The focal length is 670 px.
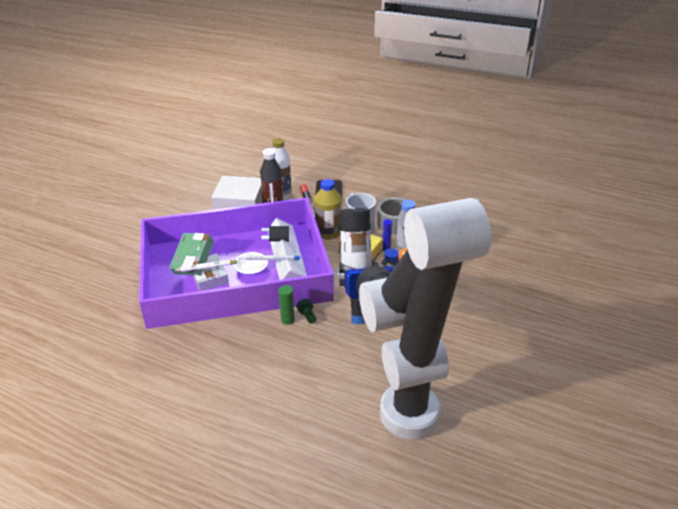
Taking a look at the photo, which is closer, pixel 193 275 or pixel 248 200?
pixel 193 275

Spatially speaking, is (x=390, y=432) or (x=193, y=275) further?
(x=193, y=275)

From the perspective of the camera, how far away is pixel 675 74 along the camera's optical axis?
2.350m

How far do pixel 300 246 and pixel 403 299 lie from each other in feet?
2.061

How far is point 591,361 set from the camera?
1.299 metres

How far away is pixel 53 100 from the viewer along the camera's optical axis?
225.9 cm

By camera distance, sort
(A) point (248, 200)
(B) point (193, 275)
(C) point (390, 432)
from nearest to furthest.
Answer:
(C) point (390, 432) < (B) point (193, 275) < (A) point (248, 200)

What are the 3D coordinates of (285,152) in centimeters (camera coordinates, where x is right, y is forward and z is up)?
(-13.6, 168.4, 25.9)

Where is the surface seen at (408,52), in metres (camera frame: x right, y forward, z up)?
(0.253, 2.453, 0.739)

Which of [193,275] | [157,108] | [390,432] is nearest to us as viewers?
[390,432]

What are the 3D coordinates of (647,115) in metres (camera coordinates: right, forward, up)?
(0.954, 2.112, 0.431)

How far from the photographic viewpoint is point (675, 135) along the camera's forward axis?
2.007 metres

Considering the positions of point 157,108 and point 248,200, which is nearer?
point 248,200

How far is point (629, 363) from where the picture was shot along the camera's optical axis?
1295mm

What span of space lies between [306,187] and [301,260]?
33.4cm

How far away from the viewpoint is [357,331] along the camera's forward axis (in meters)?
1.363

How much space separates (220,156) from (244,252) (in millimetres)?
482

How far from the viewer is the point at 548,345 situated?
1.333 metres

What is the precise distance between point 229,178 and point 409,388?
83.1 centimetres

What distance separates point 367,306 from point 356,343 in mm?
293

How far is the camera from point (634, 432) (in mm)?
1170

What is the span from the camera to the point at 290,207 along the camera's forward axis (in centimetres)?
161.8

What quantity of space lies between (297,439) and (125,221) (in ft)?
2.678
